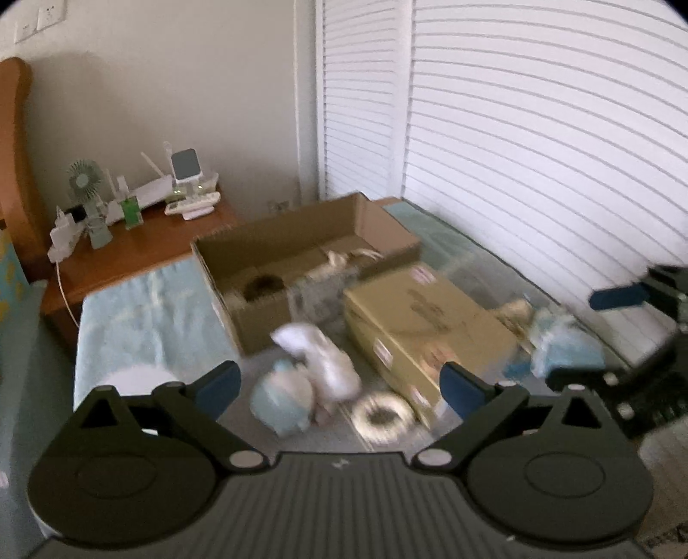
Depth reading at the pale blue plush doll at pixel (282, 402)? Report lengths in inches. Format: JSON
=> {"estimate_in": 8.6}
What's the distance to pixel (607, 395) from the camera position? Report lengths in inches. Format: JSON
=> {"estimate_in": 4.6}
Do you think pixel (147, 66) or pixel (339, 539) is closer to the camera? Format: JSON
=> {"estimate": "pixel (339, 539)"}
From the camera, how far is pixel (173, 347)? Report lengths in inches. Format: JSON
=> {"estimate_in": 12.1}
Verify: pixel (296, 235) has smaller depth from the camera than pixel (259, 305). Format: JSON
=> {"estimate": false}
